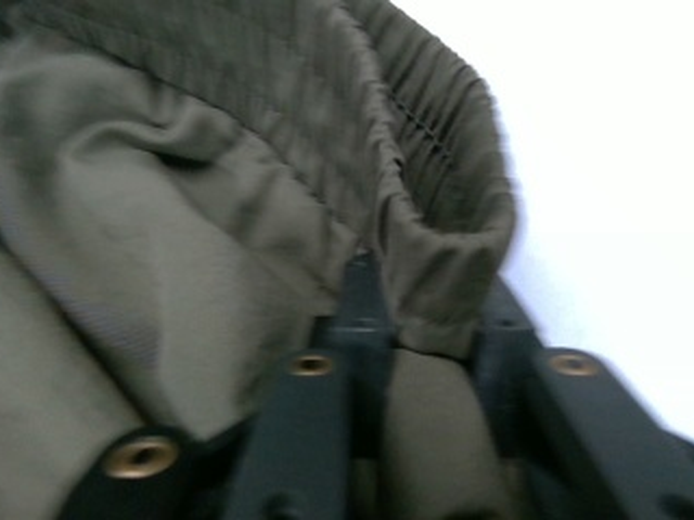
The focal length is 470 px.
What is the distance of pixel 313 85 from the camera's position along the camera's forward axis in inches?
5.64

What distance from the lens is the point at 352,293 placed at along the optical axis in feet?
0.301

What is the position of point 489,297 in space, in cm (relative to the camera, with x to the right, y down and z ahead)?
(2.6, 0.7, 8.4)

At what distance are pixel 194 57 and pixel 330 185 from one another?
0.073 meters

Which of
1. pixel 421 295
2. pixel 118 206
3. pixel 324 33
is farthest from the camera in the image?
pixel 118 206

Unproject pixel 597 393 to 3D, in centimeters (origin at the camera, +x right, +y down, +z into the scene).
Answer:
(3.4, 1.8, 6.2)

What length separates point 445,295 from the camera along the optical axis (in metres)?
0.083

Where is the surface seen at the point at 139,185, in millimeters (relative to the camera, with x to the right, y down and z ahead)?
(-69, -25, 162)

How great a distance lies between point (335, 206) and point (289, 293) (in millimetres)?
31

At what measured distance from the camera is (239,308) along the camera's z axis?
0.121 metres

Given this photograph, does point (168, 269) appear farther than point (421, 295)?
Yes

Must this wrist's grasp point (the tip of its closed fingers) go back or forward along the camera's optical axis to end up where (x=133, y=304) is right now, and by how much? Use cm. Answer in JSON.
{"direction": "forward", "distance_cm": 2.6}

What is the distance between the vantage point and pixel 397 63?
0.130m

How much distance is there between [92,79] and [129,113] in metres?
0.019

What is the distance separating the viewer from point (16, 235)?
159 mm

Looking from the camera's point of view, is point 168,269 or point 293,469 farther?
point 168,269

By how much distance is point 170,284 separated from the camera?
0.130 metres

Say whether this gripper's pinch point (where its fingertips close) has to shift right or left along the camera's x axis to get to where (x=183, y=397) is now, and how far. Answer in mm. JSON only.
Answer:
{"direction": "left", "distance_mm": 53}

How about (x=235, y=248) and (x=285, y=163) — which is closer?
(x=235, y=248)

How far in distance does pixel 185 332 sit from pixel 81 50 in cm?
13.2

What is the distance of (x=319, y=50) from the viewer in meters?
0.135

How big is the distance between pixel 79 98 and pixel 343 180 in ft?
0.356

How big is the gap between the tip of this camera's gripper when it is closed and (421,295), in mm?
28

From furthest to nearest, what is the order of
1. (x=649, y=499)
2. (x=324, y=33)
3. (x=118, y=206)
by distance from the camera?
(x=118, y=206) > (x=324, y=33) > (x=649, y=499)

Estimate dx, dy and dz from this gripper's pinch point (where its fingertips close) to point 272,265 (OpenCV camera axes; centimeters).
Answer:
(-3.8, -0.5, 3.4)

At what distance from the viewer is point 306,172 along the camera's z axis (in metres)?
0.158

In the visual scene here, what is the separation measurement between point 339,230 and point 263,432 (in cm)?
8.8
